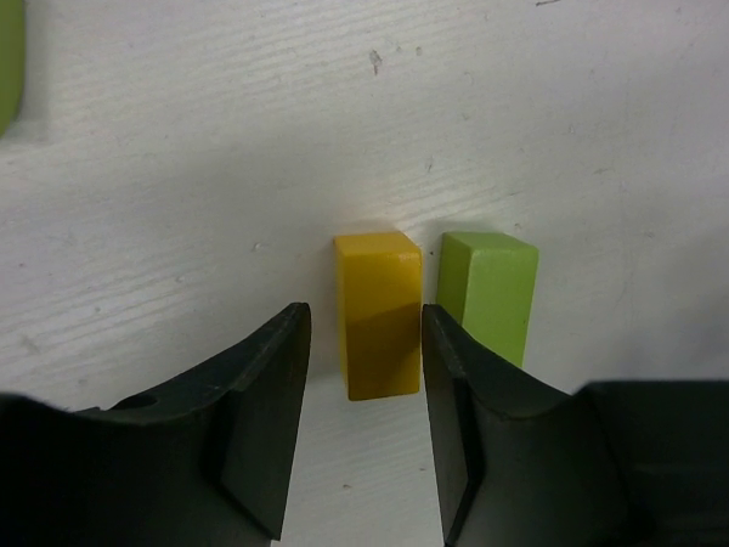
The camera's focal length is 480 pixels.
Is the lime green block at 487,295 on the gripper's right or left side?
right
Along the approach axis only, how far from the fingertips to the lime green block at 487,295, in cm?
1.2 cm
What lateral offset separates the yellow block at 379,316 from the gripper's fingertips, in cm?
0.6 cm to the right
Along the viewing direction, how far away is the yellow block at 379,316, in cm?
13.6 cm
